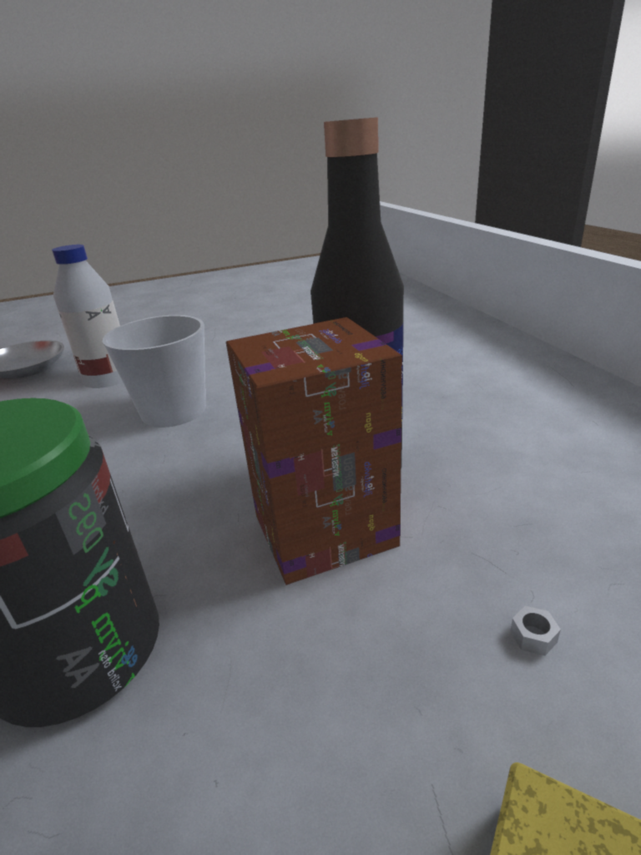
Question: Tell me the distance from the viewpoint to the bottle at <85, 316>. Reply in plain English.
Answer: Roughly 20.5 in from the viewpoint.

Question: How far off is the box at <321, 442> from whoever took this picture? Reply in plain English.
Answer: Estimated at 10.2 in.

Question: Give me the range from the camera to the cup at <162, 369>. Reply in plain English.
Answer: 17.1 in.

Question: If you measured from the camera, would the surface at <181, 341> or the nut at <530, 638> be closer? Reply in plain English.
Answer: Looks like the nut at <530, 638>.

